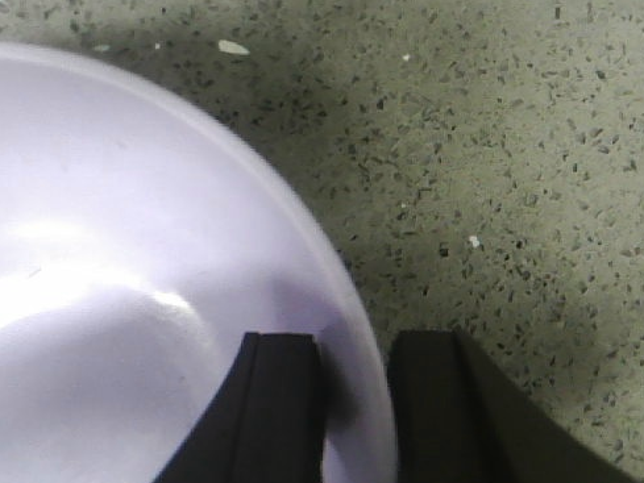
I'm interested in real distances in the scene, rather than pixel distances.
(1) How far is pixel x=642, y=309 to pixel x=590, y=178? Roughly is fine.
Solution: 0.04 m.
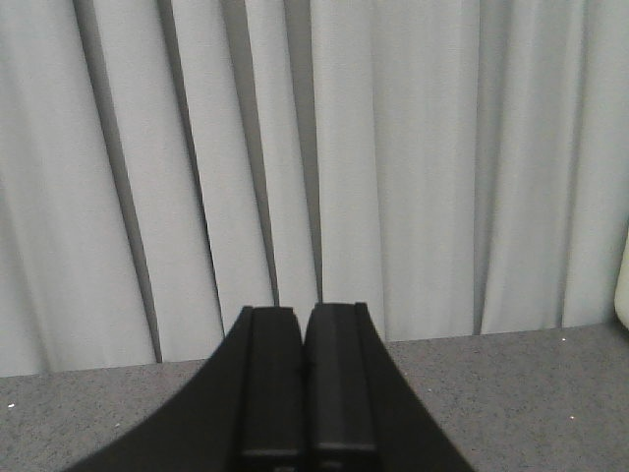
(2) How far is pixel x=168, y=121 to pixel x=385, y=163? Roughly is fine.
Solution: 0.29 m.
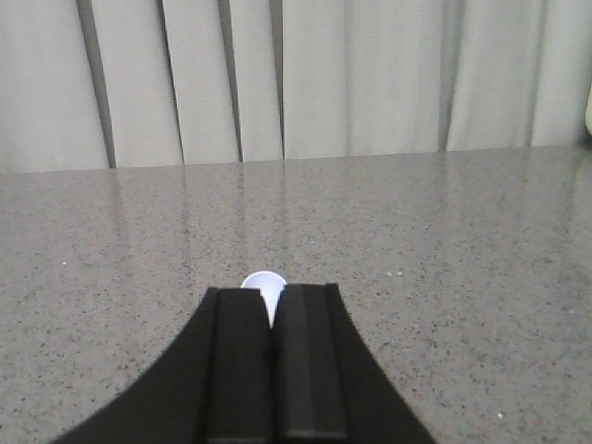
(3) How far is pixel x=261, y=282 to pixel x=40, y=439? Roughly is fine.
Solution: 0.16 m.
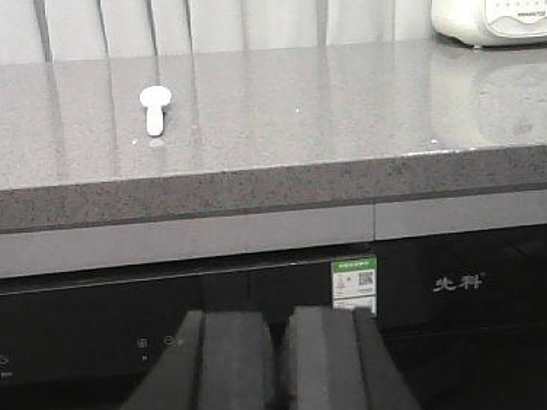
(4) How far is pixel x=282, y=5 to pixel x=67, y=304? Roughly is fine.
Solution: 0.73 m.
